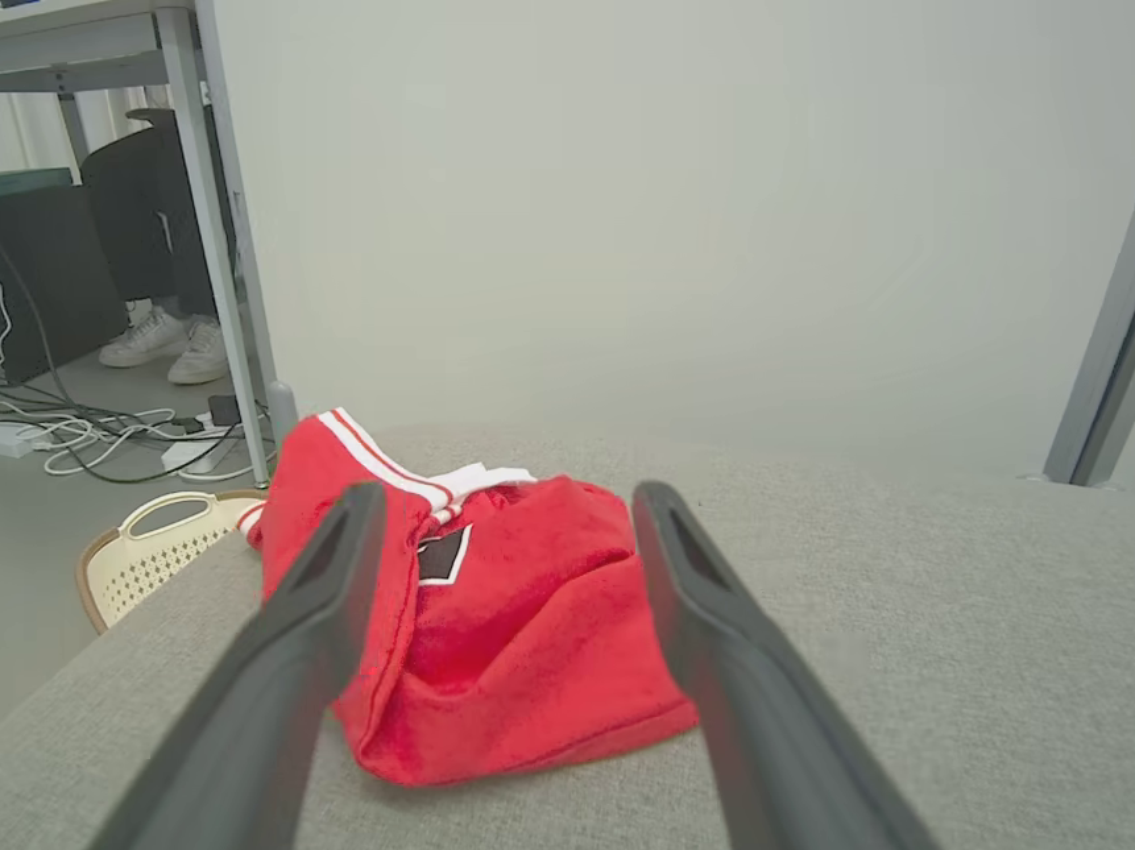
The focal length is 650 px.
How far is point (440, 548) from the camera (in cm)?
26.7
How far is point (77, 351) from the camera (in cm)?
176.4
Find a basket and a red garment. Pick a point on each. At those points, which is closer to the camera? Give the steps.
Basket: pixel (128, 562), depth: about 76.7 cm
Red garment: pixel (514, 680), depth: about 22.7 cm
Comparison: 22.7 < 76.7
Answer: red garment
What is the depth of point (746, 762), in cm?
6.3
